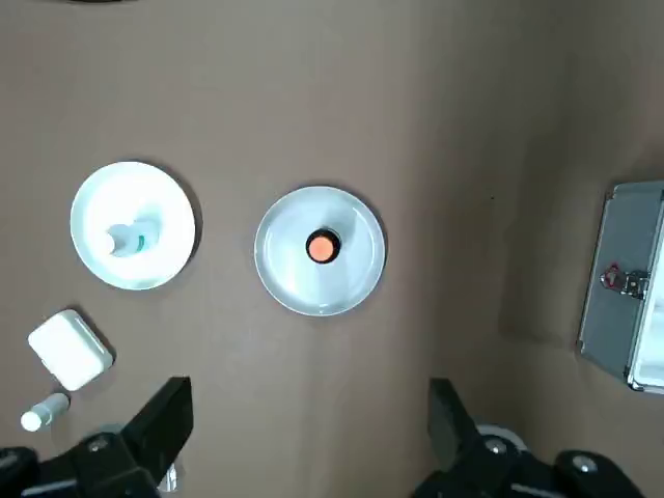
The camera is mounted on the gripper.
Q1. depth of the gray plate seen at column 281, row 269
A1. 589 mm

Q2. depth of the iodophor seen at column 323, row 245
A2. 485 mm

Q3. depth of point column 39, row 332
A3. 592 mm

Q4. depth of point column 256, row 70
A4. 561 mm

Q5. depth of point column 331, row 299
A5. 591 mm

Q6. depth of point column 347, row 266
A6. 585 mm

